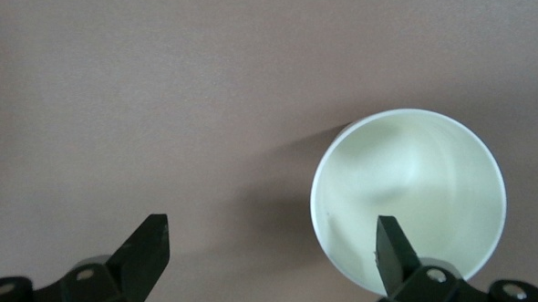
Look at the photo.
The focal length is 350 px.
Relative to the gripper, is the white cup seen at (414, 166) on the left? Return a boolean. False
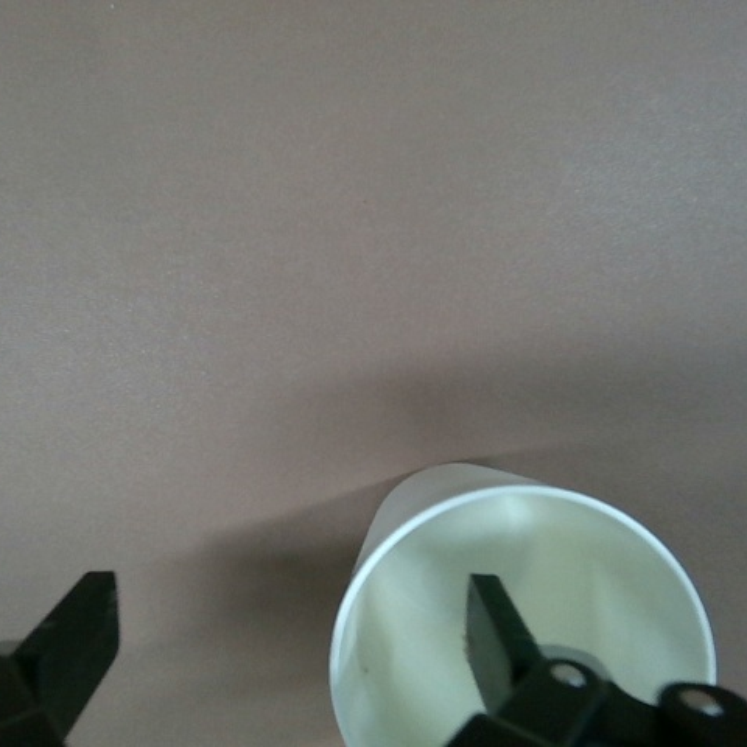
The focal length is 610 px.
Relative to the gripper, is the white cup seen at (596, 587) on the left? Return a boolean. False
